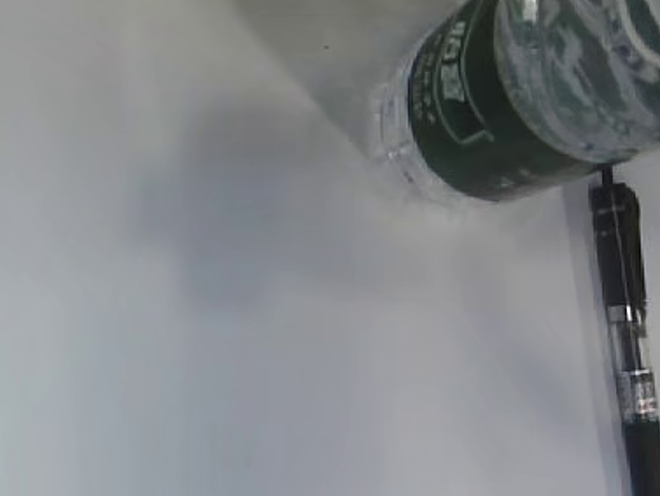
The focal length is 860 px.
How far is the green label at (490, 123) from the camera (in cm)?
23.6
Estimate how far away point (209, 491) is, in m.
0.282
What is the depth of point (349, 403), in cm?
29.2
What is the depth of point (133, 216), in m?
0.277
